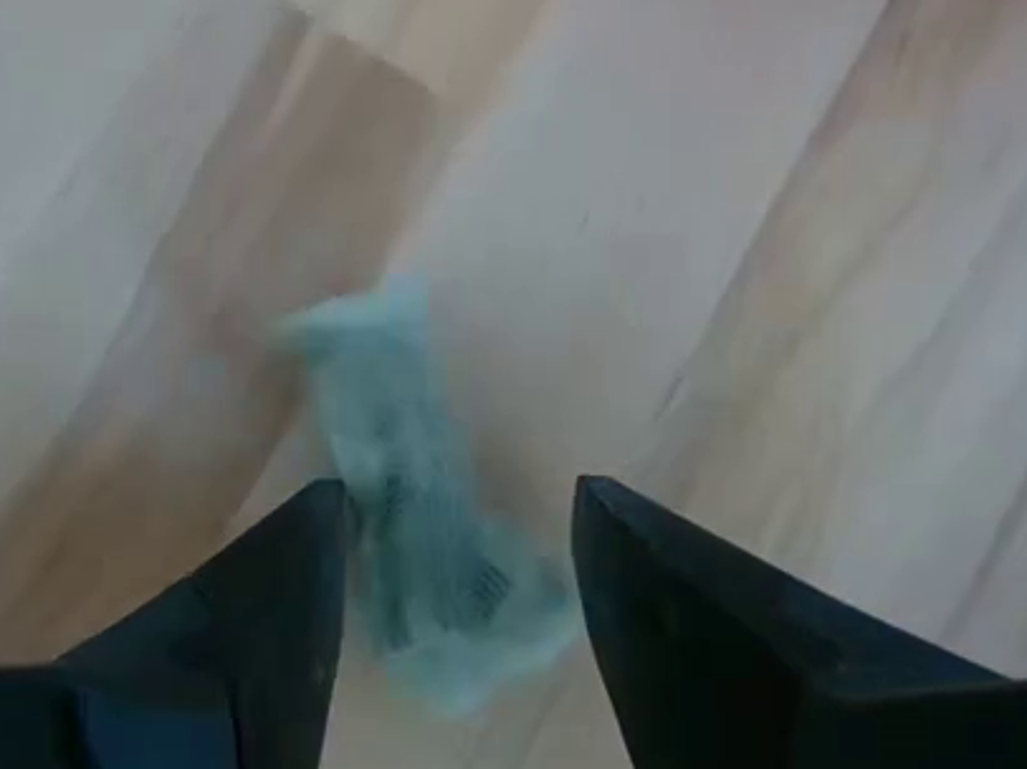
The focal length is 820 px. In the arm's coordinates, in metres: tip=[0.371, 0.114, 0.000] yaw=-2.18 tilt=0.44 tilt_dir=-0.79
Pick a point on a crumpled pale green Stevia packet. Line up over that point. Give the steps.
Crumpled pale green Stevia packet: at (413, 529)
Going straight down, the gripper lands at: (466, 514)
Error right in the image ~ -0.007 m
Error up in the image ~ -0.002 m
Image right, in the arm's axes = (cos(yaw), sin(yaw)) = (cos(-2.18), sin(-2.18)) = (-0.572, -0.820)
Image up, in the arm's axes = (-sin(yaw), cos(yaw)) = (0.820, -0.572)
Move = error right * image right + error up * image up = -0.007 * (-0.572, -0.820) + (-0.002) * (0.820, -0.572) = (0.002, 0.007) m
Goal = tip + move = (0.371, 0.114) + (0.002, 0.007) = (0.373, 0.121) m
Distance to move = sqrt(0.002**2 + 0.007**2) = 0.007 m
Lined up to begin with (within 0.02 m)? 0.007 < 0.02, so yes
